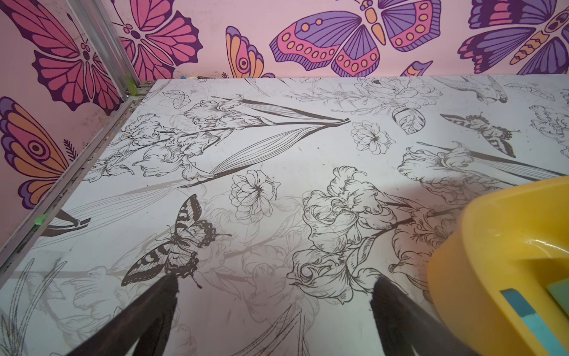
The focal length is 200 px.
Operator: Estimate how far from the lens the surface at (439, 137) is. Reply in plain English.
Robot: It's about 26.9 centimeters away.
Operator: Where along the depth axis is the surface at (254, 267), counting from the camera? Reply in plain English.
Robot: I'd say 17.6 centimeters.
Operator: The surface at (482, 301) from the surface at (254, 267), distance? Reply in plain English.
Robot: Looks like 14.9 centimeters.
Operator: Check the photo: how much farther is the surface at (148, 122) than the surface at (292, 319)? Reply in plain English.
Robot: Depth difference is 15.8 centimeters.
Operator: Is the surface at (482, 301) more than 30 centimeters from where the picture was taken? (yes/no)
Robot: No.
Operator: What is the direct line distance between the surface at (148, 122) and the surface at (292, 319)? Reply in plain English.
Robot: It's about 32.0 centimeters.
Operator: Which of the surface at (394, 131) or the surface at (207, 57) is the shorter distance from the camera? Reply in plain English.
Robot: The nearer one is the surface at (394, 131).
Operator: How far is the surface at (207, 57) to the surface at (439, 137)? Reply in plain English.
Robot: Around 41.9 centimeters, point to point.
